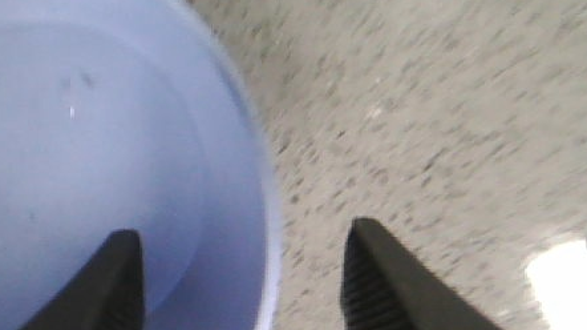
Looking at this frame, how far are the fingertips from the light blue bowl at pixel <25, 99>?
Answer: 119 millimeters.
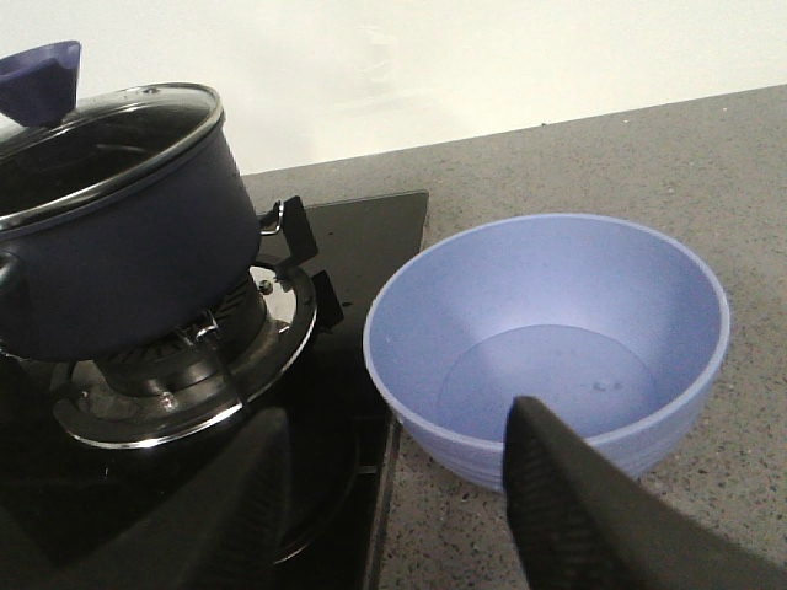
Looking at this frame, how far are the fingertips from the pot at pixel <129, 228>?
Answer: 204 millimeters.
